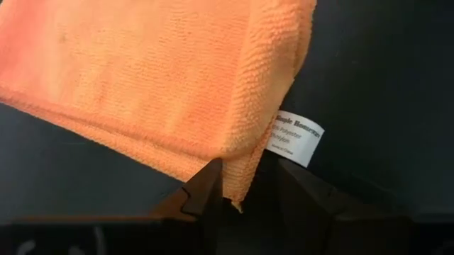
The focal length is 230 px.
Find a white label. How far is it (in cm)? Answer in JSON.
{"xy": [298, 138], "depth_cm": 11.6}
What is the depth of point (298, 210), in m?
0.080
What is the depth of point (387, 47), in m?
0.116
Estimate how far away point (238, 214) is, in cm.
11.7
